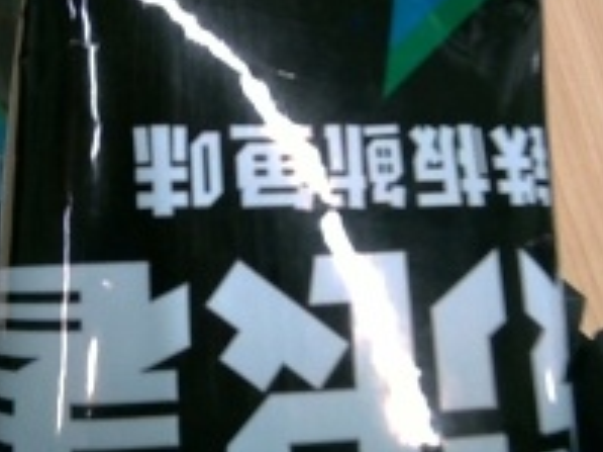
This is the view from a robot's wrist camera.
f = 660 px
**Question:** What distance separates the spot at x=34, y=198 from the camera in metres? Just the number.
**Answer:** 0.060

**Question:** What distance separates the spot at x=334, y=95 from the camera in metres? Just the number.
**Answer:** 0.067

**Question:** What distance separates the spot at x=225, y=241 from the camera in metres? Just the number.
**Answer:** 0.063

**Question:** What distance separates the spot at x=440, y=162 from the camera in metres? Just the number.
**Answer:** 0.070

